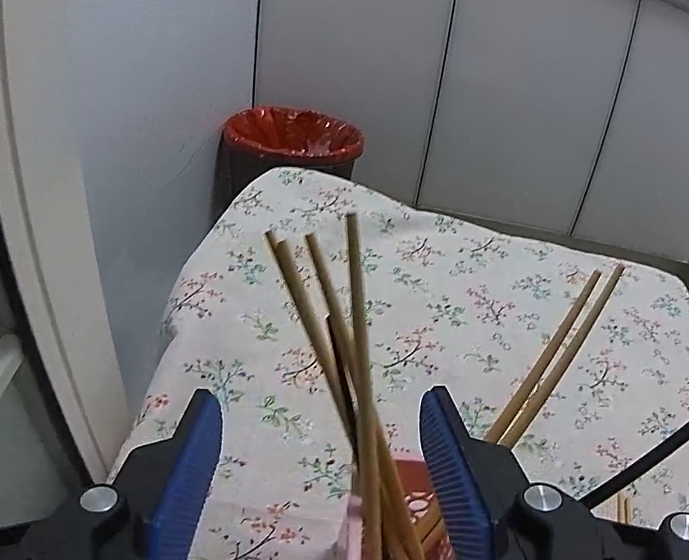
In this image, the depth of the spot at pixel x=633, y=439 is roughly 0.38 m.
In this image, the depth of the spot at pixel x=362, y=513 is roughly 0.21 m.
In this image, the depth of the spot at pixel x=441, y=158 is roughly 1.08 m.
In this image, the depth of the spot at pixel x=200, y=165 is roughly 0.80 m.
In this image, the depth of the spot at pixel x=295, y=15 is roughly 0.93 m.
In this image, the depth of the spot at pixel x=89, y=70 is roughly 0.42 m.
